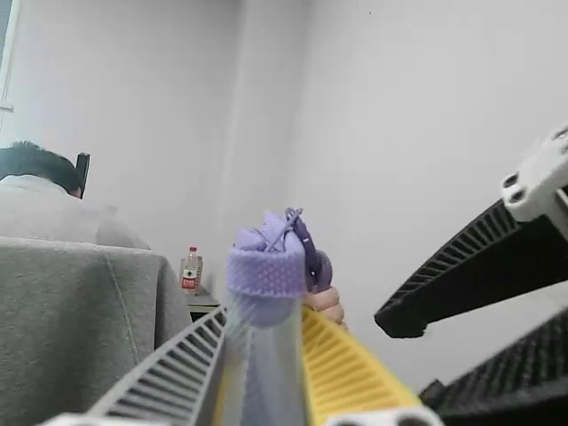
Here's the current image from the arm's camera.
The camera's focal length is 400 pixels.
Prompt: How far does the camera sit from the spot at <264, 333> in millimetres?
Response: about 100 mm

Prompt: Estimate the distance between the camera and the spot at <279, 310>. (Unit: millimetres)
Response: about 100 mm

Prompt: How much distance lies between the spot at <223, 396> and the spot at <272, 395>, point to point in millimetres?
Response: about 12 mm

